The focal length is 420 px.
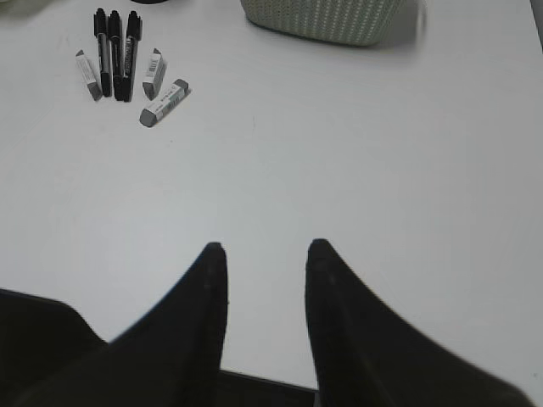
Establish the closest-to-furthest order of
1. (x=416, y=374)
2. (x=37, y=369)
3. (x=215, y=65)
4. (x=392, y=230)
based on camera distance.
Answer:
(x=416, y=374) < (x=37, y=369) < (x=392, y=230) < (x=215, y=65)

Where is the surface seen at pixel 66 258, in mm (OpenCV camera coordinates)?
(-166, 56, 337)

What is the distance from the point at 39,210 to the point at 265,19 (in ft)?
1.022

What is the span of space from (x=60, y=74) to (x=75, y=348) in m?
0.283

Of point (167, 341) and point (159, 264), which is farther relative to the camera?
point (159, 264)

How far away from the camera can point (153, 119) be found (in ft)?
1.334

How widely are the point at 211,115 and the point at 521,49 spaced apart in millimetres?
373

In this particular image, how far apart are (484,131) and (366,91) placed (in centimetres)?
12.6

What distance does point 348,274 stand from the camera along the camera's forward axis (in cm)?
9.7

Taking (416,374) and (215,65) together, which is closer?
(416,374)

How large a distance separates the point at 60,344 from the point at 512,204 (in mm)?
393

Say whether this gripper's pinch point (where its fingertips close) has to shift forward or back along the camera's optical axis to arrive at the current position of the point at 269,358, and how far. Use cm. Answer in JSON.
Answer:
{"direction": "forward", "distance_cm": 18.5}

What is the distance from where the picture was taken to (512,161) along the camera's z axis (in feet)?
1.339

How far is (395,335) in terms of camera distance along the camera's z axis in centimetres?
7.4

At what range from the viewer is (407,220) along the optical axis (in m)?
0.369

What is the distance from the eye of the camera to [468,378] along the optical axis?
0.061m

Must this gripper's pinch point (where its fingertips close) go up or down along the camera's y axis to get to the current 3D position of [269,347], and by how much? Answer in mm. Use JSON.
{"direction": "down", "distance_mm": 92}

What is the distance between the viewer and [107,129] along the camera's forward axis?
0.405 metres

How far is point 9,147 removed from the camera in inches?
15.32

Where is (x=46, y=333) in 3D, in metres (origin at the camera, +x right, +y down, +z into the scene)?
(-0.166, 0.107, 0.308)

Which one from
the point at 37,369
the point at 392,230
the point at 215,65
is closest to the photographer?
the point at 37,369

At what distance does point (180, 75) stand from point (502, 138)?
33.9cm

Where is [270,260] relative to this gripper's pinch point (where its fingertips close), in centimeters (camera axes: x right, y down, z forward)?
(-0.1, 3.5, 22.2)

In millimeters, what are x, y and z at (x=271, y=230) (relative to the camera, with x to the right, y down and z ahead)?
(-1, 36, 358)

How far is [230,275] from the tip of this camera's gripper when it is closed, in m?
0.222

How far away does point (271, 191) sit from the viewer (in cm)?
37.8

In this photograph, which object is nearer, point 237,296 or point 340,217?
point 237,296
